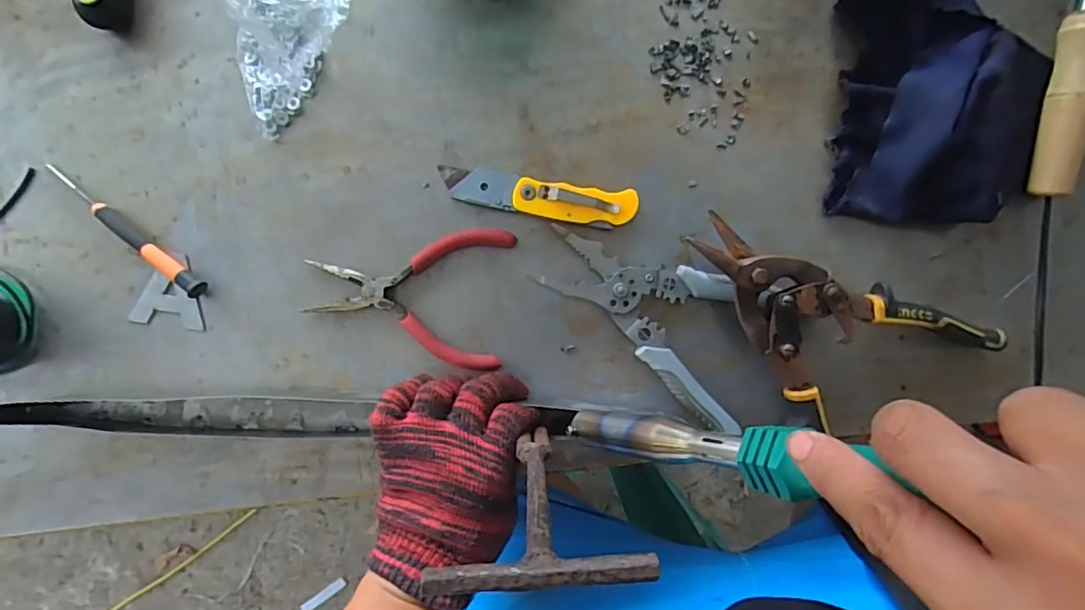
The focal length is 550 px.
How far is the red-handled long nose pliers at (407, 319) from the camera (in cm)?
40.4
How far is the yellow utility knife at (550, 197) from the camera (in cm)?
40.6
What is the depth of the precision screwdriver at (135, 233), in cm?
39.6
